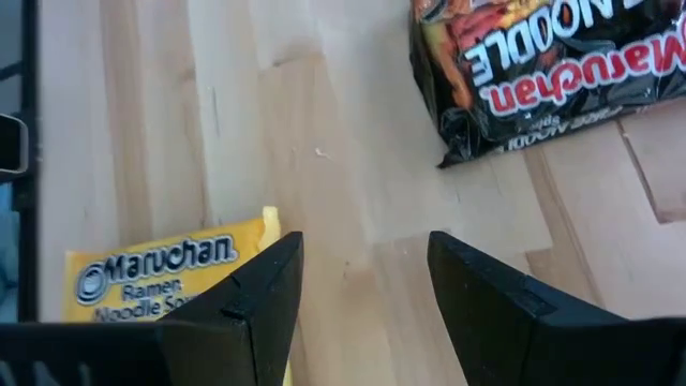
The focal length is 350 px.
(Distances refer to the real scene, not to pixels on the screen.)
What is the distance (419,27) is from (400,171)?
0.07 meters

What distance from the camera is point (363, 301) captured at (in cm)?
18.4

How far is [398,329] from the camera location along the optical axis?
0.582 ft

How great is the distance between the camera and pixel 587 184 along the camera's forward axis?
0.17m

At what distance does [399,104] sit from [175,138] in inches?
5.87

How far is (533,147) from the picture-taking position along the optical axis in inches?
6.91

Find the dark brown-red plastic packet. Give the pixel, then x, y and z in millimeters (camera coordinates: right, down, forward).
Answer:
[557, 64], at (95, -56, 152)

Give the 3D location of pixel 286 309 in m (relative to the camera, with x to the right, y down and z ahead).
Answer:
(-0.013, 0.028, 0.083)

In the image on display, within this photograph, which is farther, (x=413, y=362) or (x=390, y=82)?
(x=390, y=82)

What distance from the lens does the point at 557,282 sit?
0.535 ft

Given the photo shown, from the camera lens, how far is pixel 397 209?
18.8cm

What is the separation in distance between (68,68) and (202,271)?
0.22m

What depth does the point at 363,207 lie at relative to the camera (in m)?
0.19

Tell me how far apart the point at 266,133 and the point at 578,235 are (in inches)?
6.95

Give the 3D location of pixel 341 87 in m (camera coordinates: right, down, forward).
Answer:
(0.000, -0.063, 0.209)

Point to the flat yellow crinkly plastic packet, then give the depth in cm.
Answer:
(161,281), 18.5 cm

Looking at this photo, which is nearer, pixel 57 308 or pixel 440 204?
pixel 440 204

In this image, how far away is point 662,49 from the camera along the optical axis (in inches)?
5.61
